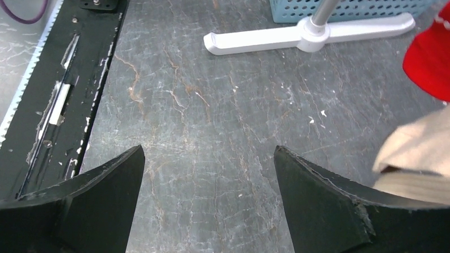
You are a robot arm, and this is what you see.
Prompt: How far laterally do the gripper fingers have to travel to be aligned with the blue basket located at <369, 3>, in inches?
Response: 10.5 in right, approximately.

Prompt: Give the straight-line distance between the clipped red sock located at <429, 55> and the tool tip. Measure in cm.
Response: The clipped red sock located at <429, 55> is 23.1 cm away.

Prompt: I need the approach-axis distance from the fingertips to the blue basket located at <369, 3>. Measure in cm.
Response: I'd say 33.3 cm.

